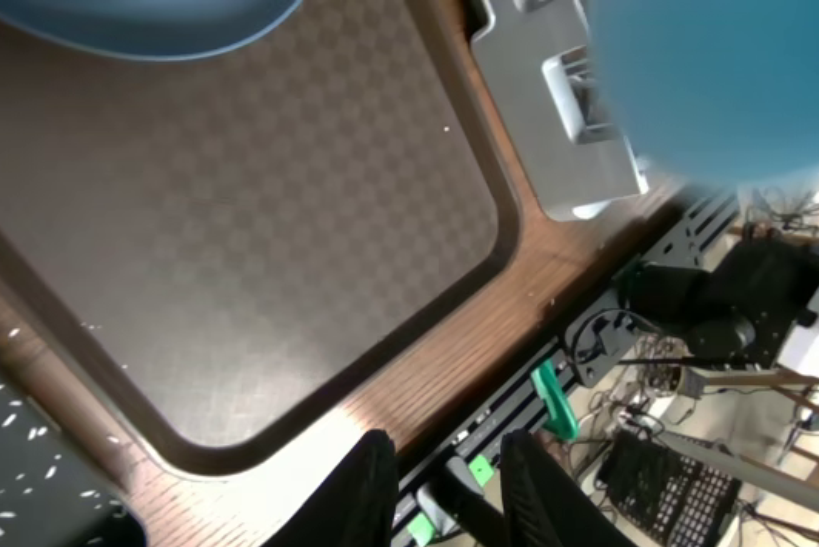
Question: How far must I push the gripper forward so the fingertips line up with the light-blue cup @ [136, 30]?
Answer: About 215 millimeters, forward only.

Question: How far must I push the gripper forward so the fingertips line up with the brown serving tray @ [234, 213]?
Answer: About 214 millimeters, forward only.

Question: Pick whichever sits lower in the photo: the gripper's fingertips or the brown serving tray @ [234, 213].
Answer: In the photo, the gripper's fingertips appear lower than the brown serving tray @ [234, 213].

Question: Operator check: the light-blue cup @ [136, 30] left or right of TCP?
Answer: That's left.

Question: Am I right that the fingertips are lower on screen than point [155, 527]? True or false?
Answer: False.

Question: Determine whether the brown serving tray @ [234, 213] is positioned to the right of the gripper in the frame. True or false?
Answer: false

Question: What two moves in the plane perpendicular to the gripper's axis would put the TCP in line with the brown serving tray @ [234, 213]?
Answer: It's 124 millimeters left and 24 millimeters down.

